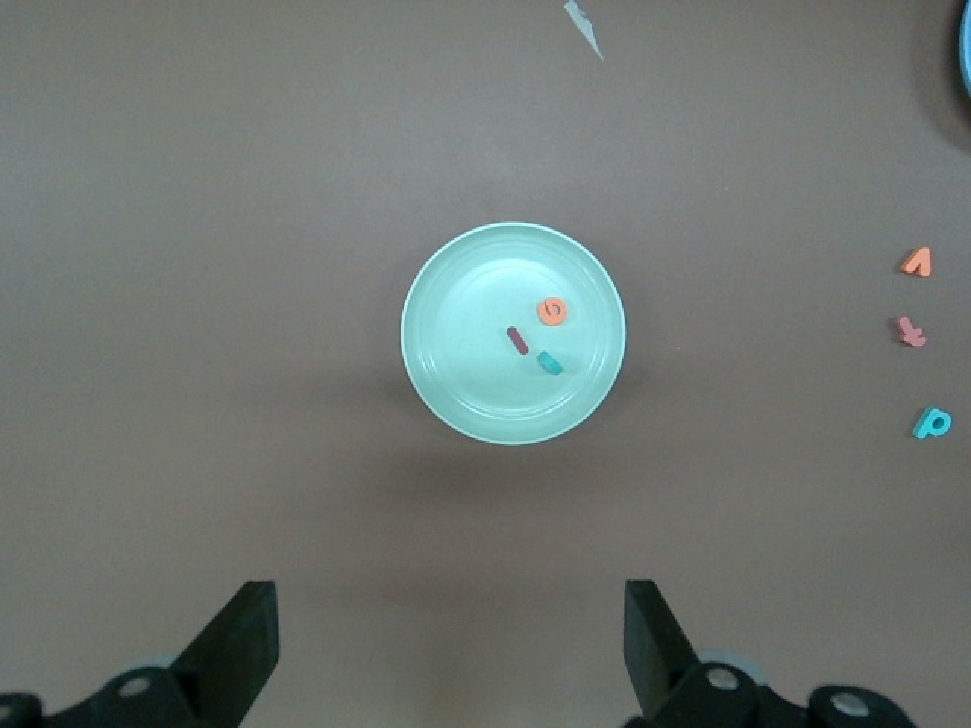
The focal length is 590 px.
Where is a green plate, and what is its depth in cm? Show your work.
Position in the image: (480, 287)
Endpoints: (401, 333), (624, 333)
Apparent size = 624 - 401 = 223 px
True size: about 19.6 cm
Depth = focal length * true size / apparent size = 590 * 19.6 / 223 = 51.9 cm
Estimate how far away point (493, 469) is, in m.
0.567
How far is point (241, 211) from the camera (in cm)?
52.3
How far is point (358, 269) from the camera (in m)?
0.532
